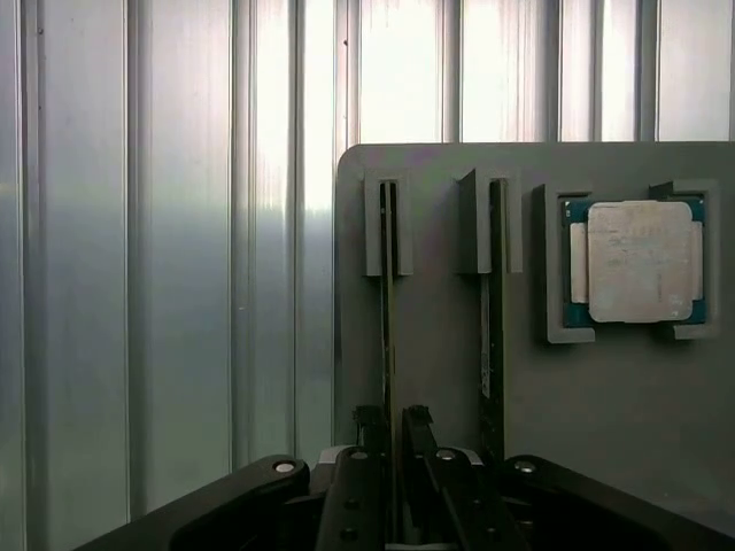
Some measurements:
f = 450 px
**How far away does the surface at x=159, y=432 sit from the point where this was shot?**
I'd say 17.3 cm.

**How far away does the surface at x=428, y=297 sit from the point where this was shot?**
I'd say 17.1 cm.

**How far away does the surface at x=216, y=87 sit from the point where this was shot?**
I'd say 17.3 cm.

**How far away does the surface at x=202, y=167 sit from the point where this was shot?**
I'd say 17.3 cm.

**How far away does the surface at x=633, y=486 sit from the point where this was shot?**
I'd say 17.5 cm.

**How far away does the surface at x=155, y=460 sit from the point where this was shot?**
I'd say 17.3 cm.

